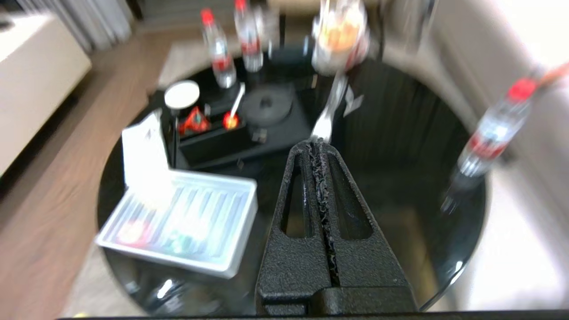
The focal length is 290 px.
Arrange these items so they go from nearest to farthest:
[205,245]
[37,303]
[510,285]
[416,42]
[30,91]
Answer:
[205,245], [510,285], [37,303], [30,91], [416,42]

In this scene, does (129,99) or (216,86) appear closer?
(216,86)

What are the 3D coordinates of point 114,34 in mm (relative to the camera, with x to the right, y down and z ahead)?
(-1268, -928, 2095)

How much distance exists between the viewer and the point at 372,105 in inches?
30.67

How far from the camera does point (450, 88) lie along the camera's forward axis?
51.89 inches

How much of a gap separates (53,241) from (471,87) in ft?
5.88

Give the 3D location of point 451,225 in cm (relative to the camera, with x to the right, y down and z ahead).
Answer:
(32.5, 12.7, 55.7)

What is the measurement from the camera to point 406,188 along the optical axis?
61.8cm

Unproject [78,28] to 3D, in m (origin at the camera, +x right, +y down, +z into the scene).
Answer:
(-1.434, -0.915, 1.963)

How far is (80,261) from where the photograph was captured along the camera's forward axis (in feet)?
3.43

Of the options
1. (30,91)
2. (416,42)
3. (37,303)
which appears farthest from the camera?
(416,42)

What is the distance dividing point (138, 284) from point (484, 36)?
132.6cm

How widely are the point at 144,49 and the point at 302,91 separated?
1.68 meters

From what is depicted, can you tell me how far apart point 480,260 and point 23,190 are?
180.1 cm

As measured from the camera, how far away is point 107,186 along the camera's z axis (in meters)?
0.70

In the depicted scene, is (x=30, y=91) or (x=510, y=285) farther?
(x=30, y=91)

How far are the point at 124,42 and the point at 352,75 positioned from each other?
77.36 inches

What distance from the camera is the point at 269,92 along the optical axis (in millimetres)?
823

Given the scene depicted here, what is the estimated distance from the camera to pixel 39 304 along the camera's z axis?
0.97 meters

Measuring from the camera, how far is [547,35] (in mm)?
885

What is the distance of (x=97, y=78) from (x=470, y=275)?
2166mm

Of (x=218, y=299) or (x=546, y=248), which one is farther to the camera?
(x=546, y=248)

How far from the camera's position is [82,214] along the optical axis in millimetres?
1174
